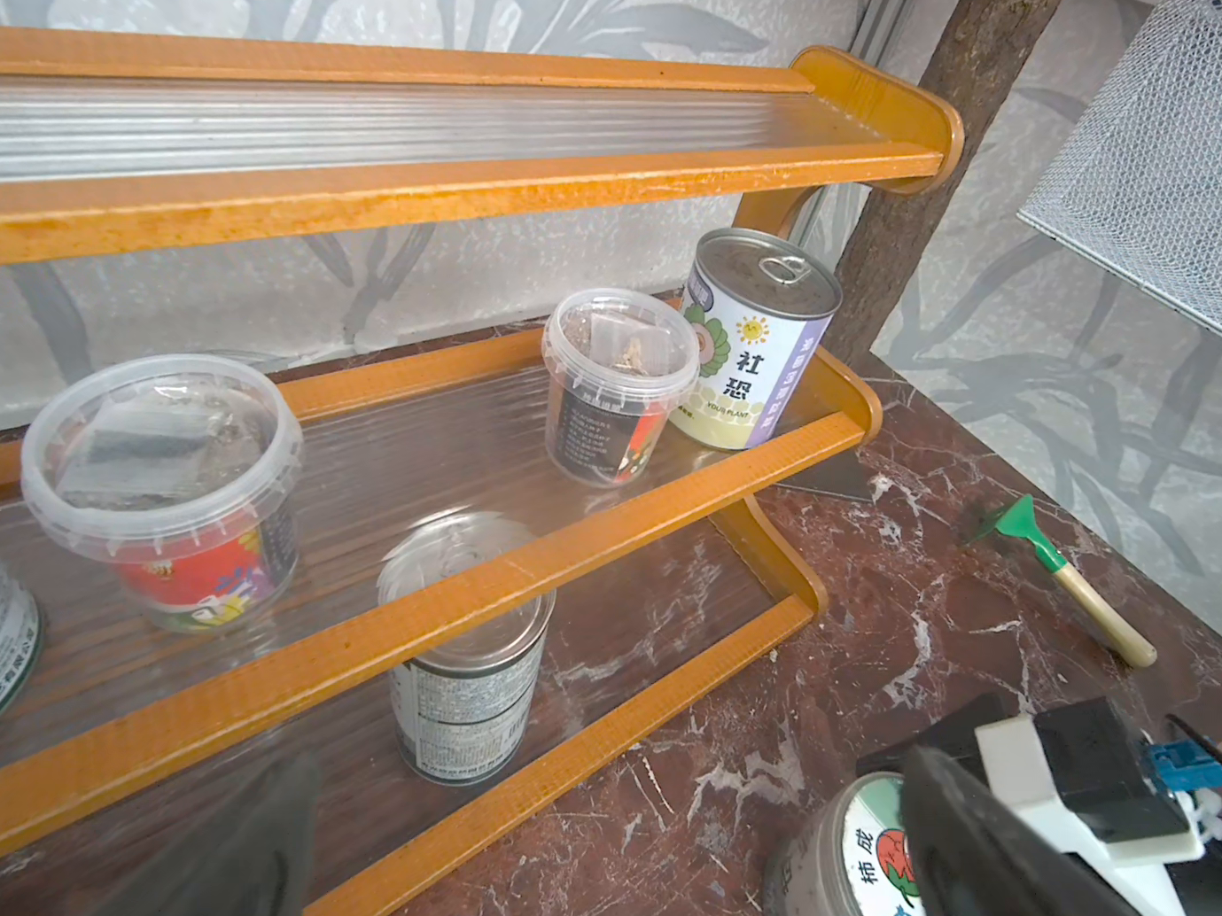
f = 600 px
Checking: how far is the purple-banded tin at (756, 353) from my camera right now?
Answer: about 28.4 centimeters
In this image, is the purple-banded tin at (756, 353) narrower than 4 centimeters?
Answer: nope
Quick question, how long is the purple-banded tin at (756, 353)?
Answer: about 10.9 centimeters
